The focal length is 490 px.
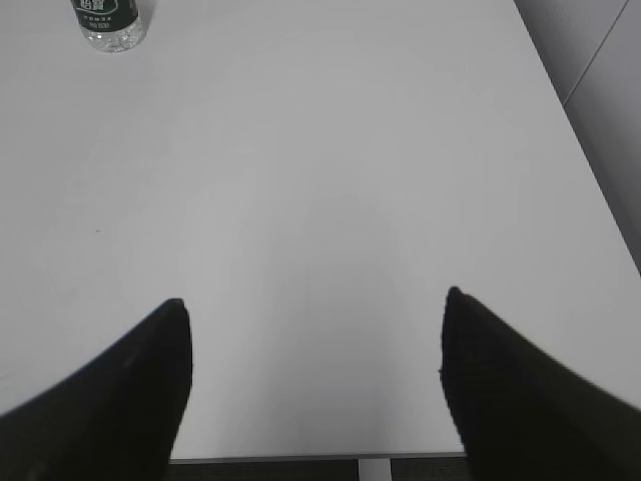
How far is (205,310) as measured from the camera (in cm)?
35.7

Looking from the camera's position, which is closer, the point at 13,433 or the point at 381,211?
the point at 13,433

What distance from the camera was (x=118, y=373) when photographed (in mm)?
84

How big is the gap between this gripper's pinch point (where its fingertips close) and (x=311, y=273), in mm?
259

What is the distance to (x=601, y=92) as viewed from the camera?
0.496 m

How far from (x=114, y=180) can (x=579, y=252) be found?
1.288ft

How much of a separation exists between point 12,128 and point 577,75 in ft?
1.848

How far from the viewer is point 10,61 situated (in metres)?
0.492

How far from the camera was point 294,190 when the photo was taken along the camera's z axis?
425 mm

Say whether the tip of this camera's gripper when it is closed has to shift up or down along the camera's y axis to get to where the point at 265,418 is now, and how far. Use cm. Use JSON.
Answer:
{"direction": "down", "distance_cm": 10.1}

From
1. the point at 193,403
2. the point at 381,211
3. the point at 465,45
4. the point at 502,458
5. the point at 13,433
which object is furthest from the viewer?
the point at 465,45

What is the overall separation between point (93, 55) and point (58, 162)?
0.477 feet

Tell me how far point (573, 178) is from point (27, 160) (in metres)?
0.483

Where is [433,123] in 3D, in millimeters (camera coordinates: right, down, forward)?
(109, -97, 486)

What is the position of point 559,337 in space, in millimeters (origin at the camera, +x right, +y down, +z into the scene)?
(174, 85, 365)

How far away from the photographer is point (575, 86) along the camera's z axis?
53.6 cm

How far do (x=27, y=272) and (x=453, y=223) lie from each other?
333 mm

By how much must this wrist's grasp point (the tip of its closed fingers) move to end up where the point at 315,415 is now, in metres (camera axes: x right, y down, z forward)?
(-0.003, 0.100, 0.200)

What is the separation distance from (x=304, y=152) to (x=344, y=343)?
0.602ft

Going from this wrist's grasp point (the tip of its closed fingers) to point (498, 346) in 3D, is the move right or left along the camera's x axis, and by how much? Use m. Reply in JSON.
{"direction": "right", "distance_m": 0.034}

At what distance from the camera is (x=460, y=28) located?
0.583m

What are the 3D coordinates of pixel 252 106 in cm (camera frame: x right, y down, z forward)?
(-6.8, -11.3, 48.2)

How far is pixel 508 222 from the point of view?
1.382 ft

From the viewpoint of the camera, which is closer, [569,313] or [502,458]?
[502,458]

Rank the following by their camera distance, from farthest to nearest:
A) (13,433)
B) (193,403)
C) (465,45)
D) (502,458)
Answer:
(465,45), (193,403), (502,458), (13,433)

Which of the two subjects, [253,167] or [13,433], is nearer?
[13,433]

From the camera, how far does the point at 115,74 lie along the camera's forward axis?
0.493m
